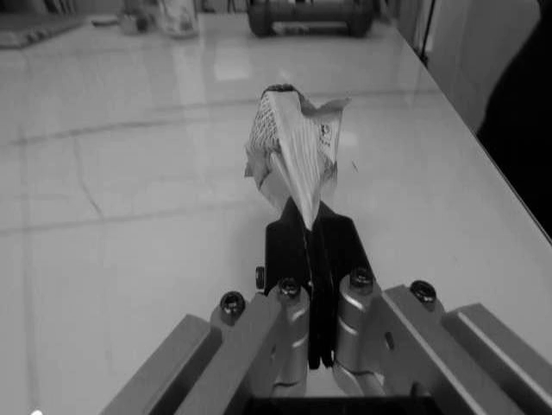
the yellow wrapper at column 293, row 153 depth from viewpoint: 4.9 inches
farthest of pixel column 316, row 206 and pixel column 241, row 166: pixel column 241, row 166
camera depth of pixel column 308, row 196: 4.8 inches
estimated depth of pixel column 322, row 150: 5.3 inches
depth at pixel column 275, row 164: 5.2 inches
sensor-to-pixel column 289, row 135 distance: 5.0 inches
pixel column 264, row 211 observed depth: 7.5 inches
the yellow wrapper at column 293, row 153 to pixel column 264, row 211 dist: 2.7 inches
